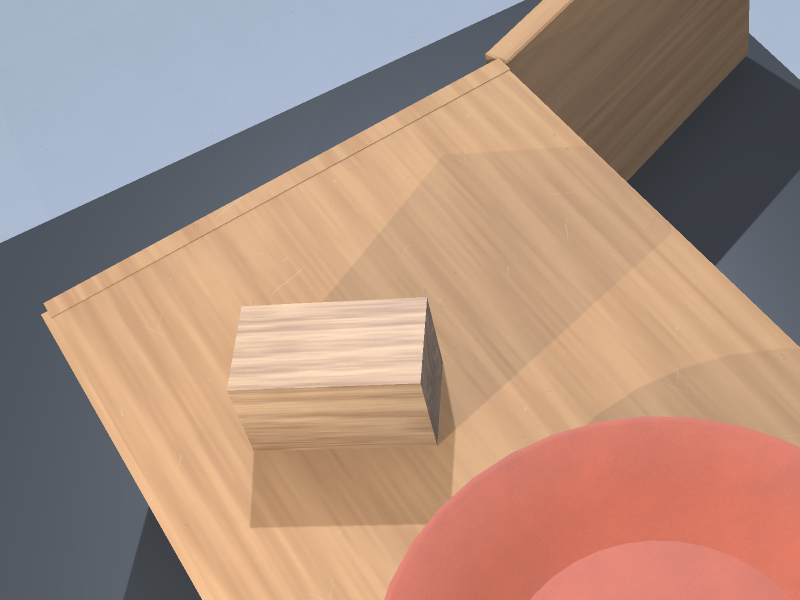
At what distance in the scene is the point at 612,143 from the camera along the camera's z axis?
2.805ft

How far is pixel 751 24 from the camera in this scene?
217.4cm

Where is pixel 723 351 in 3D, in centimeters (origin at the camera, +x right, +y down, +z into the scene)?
(13.2, 2.1, 60.0)

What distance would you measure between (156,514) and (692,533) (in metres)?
0.21

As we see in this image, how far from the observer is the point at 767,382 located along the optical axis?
0.59m

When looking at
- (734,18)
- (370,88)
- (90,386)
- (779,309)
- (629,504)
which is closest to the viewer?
(629,504)

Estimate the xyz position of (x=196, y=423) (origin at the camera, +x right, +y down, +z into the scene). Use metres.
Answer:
(-0.086, 0.052, 0.622)

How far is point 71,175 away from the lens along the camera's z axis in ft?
7.27

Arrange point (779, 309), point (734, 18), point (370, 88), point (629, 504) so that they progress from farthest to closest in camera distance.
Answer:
point (370, 88) > point (734, 18) > point (779, 309) > point (629, 504)

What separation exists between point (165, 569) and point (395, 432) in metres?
0.24

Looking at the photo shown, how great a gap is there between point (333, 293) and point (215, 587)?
14.8 centimetres

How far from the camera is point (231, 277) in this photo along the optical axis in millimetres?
670

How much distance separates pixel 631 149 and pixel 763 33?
1374mm

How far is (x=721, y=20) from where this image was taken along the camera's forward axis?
0.89 meters

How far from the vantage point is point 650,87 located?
2.822ft

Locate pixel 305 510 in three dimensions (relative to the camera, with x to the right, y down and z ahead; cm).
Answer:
(-3.8, 8.4, 58.6)

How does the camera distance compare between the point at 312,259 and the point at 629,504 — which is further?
the point at 312,259

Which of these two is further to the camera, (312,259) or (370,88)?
(370,88)

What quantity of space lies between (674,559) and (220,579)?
0.17 meters

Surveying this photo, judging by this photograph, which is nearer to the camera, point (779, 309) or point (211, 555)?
point (211, 555)

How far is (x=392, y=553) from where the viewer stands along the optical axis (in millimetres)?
567

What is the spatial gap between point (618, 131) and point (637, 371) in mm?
285

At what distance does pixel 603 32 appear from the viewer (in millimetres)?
790
